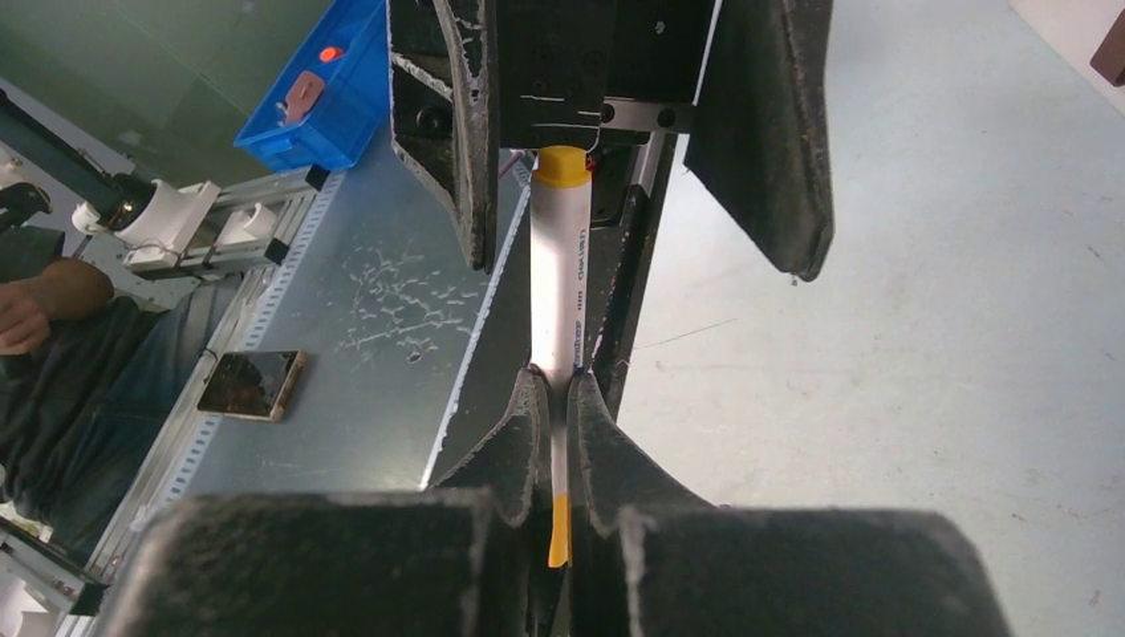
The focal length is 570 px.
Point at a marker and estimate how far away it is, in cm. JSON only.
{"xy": [560, 178], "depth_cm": 11.9}
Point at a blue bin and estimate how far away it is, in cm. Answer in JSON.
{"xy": [325, 140], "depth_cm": 72.7}
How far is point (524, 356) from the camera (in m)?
0.458
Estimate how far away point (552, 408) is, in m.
0.114
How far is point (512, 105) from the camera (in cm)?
15.9
